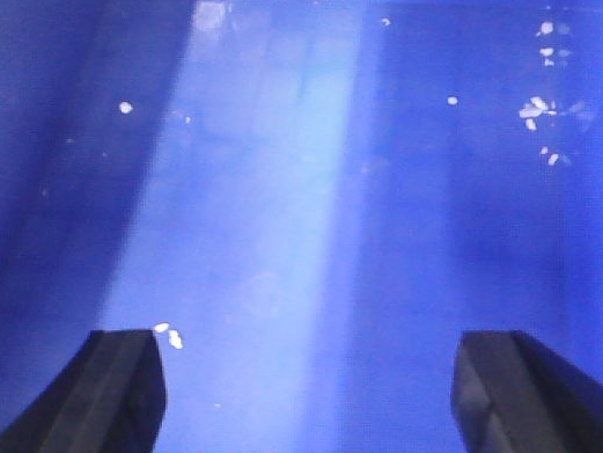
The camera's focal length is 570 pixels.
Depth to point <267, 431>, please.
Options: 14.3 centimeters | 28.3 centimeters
28.3 centimeters

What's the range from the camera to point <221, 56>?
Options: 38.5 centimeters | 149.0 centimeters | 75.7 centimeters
38.5 centimeters

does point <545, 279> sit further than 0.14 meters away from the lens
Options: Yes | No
Yes

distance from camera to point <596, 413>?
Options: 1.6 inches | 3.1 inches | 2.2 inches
3.1 inches

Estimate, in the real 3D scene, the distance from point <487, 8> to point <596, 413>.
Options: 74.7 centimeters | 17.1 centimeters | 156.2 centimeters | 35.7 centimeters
35.7 centimeters

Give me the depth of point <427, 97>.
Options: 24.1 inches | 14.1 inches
14.1 inches

